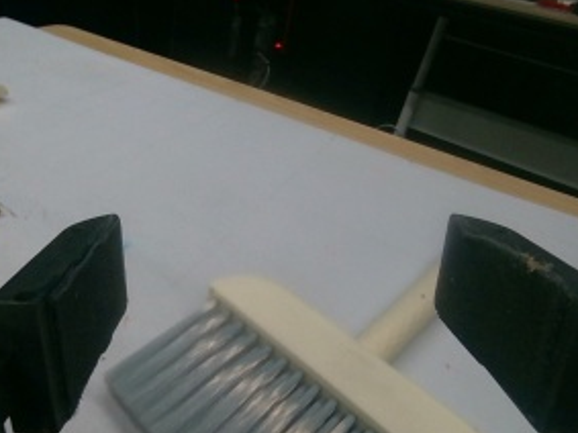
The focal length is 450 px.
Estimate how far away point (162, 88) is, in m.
0.496
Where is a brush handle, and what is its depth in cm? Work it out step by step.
Location: (411, 313)
Endpoints: (396, 302), (422, 328)
Size in pixels = sqrt((422 - 396)^2 + (328 - 302)^2) = 37 px
Actual size ≈ 2.1 cm
Depth = focal length * actual size / size in pixels = 450 * 2.1 / 37 = 25.5 cm
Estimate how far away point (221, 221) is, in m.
0.317
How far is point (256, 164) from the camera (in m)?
0.390
